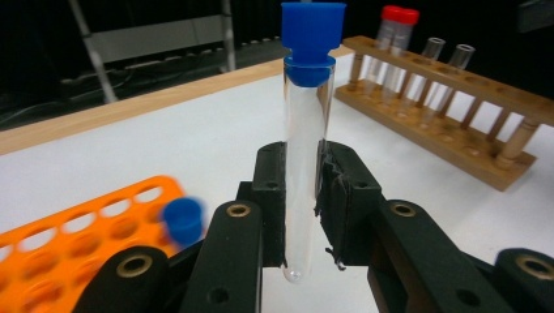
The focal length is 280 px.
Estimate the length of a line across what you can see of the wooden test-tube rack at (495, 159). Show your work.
Real size: about 21.4 cm
Edge pixels: (347, 84), (524, 144)
Apparent size = sqrt((524 - 347)^2 + (144 - 84)^2) = 187 px
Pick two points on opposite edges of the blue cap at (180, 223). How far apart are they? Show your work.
Real size: about 1.2 cm
Edge pixels: (168, 228), (201, 216)
Apparent size = sqrt((201 - 168)^2 + (228 - 216)^2) = 35 px
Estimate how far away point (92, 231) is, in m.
0.179
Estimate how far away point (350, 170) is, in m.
0.081
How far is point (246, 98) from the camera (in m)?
0.418
